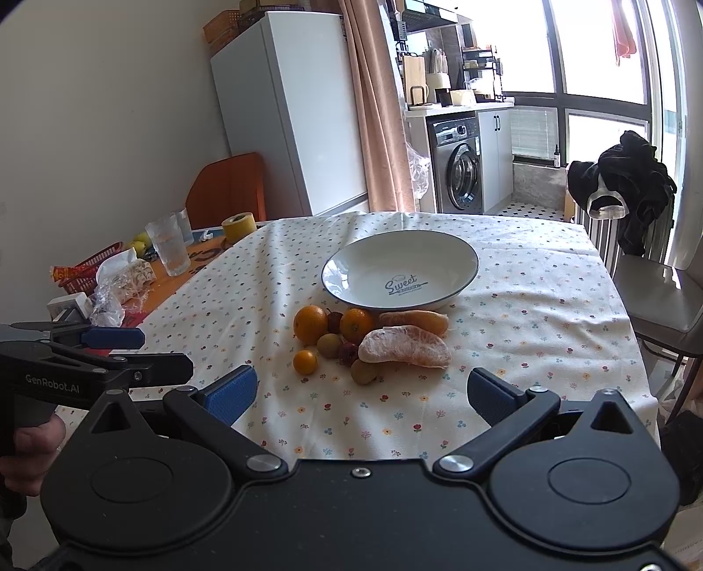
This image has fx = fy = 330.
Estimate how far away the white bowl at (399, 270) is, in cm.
42.7
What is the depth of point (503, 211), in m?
2.497
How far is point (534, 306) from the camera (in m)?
0.355
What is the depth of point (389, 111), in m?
1.298
